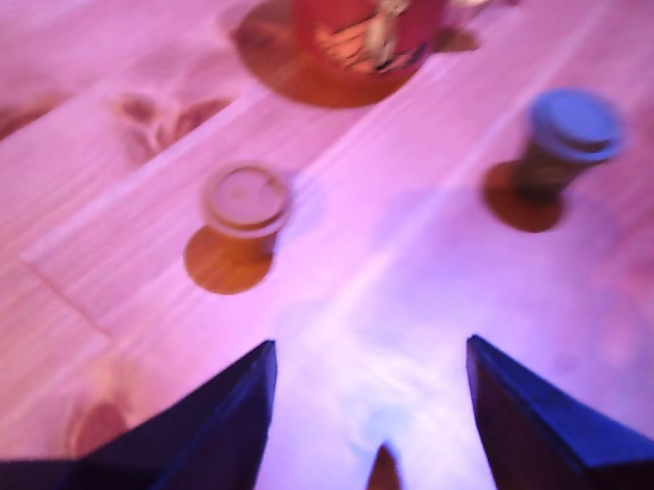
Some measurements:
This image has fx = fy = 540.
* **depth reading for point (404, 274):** 20.2 cm.
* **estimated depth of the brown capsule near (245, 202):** 17.7 cm.
